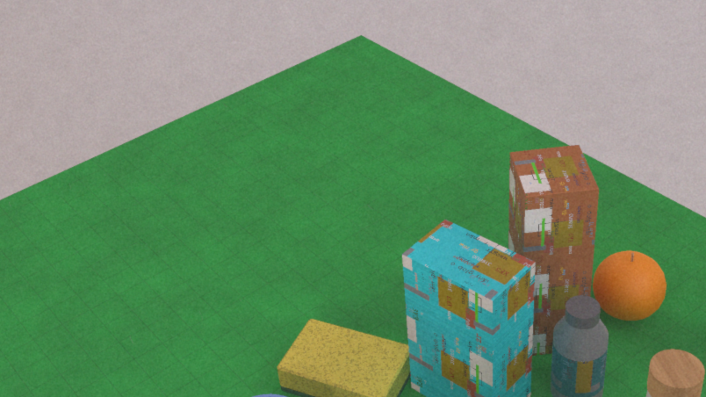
Report the depth value at the surface at column 497, row 237. Roughly is fine. Answer in a sentence. The camera depth at the surface at column 497, row 237 is 115 centimetres.
Report the depth value at the sponge located at column 346, row 369. Roughly is fine. Answer in a sentence. The camera depth at the sponge located at column 346, row 369 is 96 centimetres.
Report the depth value at the surface at column 242, row 350. Roughly is fine. Answer in a sentence. The camera depth at the surface at column 242, row 350 is 104 centimetres.
Report the depth value at the bottle located at column 579, row 355. Roughly is fine. Answer in a sentence. The camera depth at the bottle located at column 579, row 355 is 90 centimetres.
Report the depth value at the box located at column 553, row 229. Roughly is fine. Answer in a sentence. The camera depth at the box located at column 553, row 229 is 90 centimetres.
Report the depth value at the surface at column 367, row 148. Roughly is fine. Answer in a sentence. The camera depth at the surface at column 367, row 148 is 131 centimetres.
Is the surface at column 127, row 263 more than 72 centimetres from where the picture was taken? Yes.
